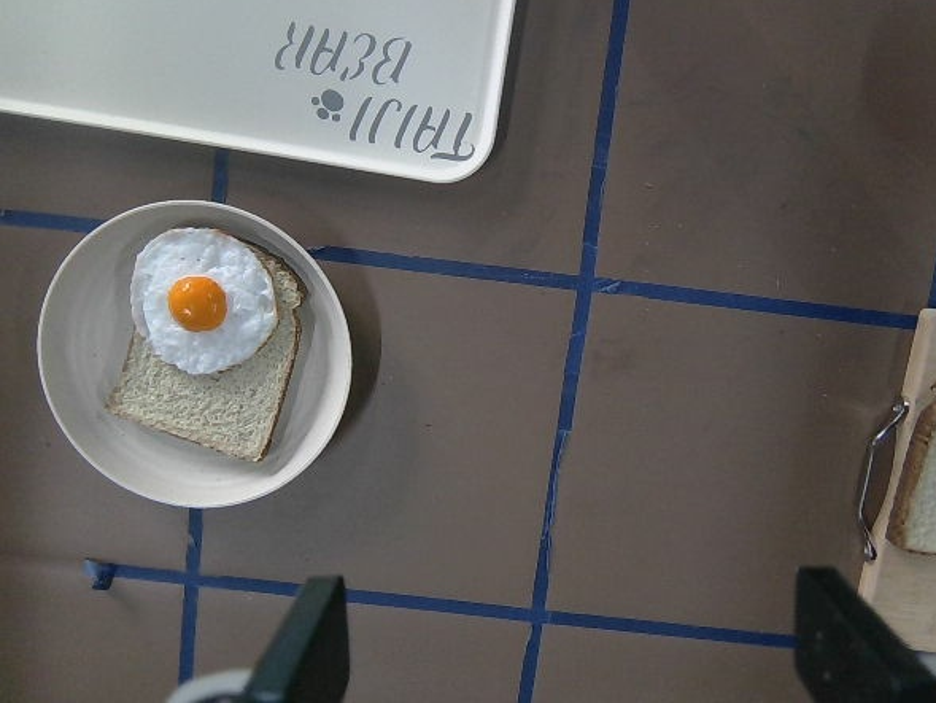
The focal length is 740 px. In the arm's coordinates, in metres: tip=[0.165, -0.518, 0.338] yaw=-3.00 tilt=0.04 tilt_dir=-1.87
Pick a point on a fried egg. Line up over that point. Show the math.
Fried egg: at (202, 298)
Spot straight below the gripper: (523, 368)
Offset right in the image ~ -0.197 m
Offset up in the image ~ 0.053 m
Image right, in the arm's axes = (cos(yaw), sin(yaw)) = (cos(-3.00), sin(-3.00)) = (-0.990, -0.141)
Image up, in the arm's axes = (-sin(yaw), cos(yaw)) = (0.141, -0.990)
Move = offset right * image right + offset up * image up = -0.197 * (-0.990, -0.141) + 0.053 * (0.141, -0.990) = (0.203, -0.025) m
Goal = tip + move = (0.165, -0.518) + (0.203, -0.025) = (0.368, -0.543) m
Distance to move = sqrt(0.203**2 + (-0.025)**2) = 0.205 m
Lined up before the move (within 0.02 m)? 0.205 >= 0.02, so no
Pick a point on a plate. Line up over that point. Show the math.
Plate: at (86, 325)
Spot straight below the gripper: (523, 368)
Offset right in the image ~ -0.285 m
Offset up in the image ~ 0.037 m
Image right, in the arm's axes = (cos(yaw), sin(yaw)) = (cos(-3.00), sin(-3.00)) = (-0.990, -0.141)
Image up, in the arm's axes = (-sin(yaw), cos(yaw)) = (0.141, -0.990)
Move = offset right * image right + offset up * image up = -0.285 * (-0.990, -0.141) + 0.037 * (0.141, -0.990) = (0.287, 0.004) m
Goal = tip + move = (0.165, -0.518) + (0.287, 0.004) = (0.452, -0.514) m
Distance to move = sqrt(0.287**2 + 0.004**2) = 0.287 m
Lined up before the move (within 0.02 m)? 0.287 >= 0.02, so no
